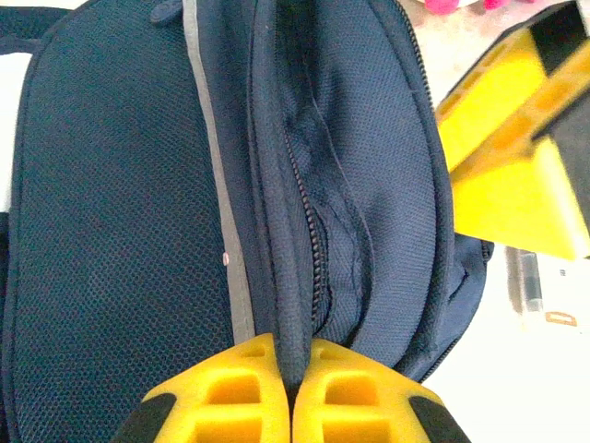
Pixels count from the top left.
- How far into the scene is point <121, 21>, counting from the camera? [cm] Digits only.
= 18.5
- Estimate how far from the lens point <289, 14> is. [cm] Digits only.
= 10.7
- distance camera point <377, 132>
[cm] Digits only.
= 9.7
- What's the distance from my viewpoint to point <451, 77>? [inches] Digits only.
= 14.8
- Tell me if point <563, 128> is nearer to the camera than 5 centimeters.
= no
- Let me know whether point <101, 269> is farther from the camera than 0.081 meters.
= yes
